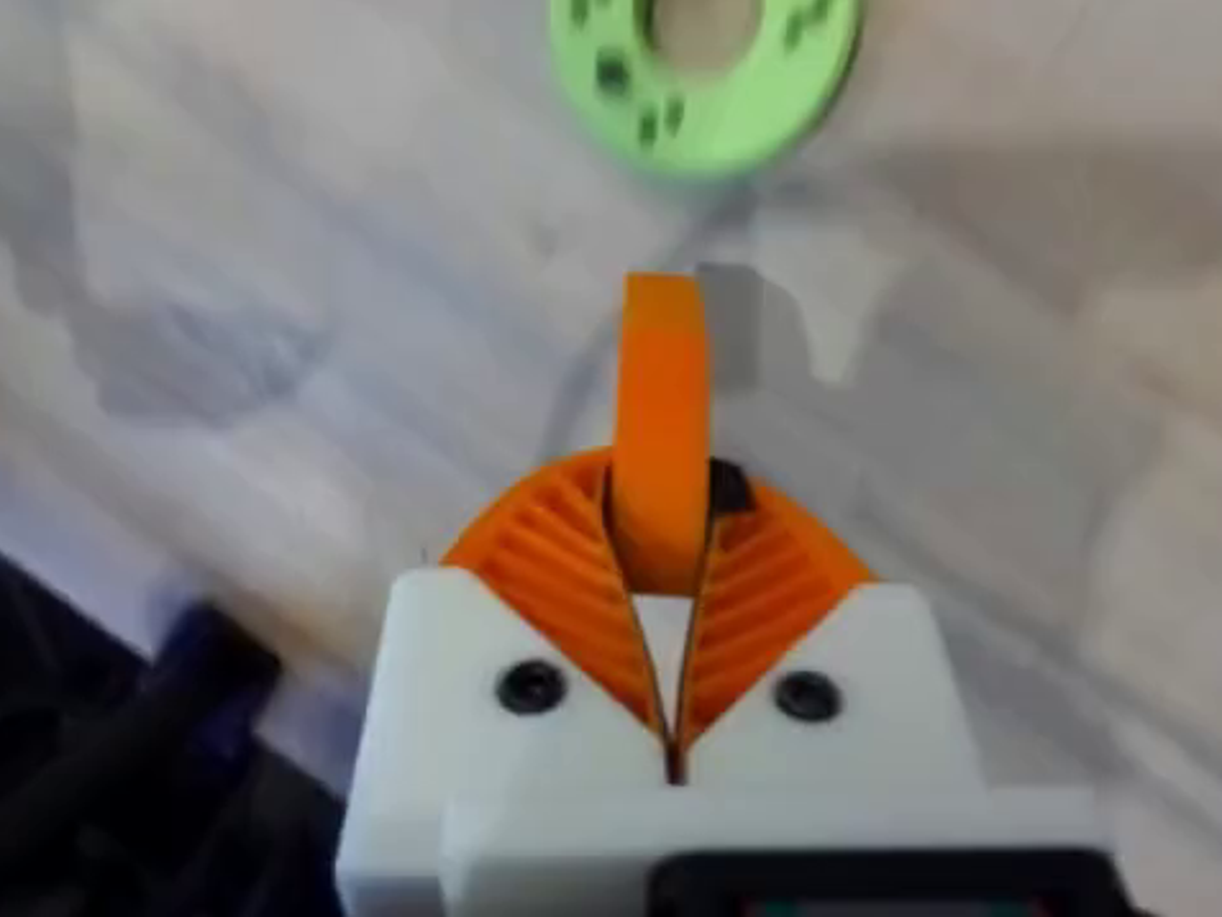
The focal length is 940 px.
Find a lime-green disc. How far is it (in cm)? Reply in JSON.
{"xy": [698, 126], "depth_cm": 27.5}
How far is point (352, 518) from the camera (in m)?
0.356
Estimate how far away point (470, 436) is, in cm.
33.8
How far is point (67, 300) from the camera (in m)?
0.353
